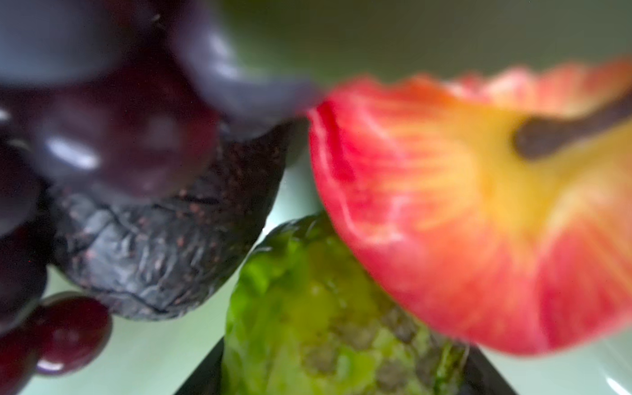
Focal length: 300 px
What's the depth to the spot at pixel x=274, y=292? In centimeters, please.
7
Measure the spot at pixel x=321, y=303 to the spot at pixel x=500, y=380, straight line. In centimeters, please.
5
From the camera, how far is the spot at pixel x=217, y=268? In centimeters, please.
7
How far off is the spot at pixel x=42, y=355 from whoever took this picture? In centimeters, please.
8
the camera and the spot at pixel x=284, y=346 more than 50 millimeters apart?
Yes.
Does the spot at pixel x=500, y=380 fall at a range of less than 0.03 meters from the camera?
No.
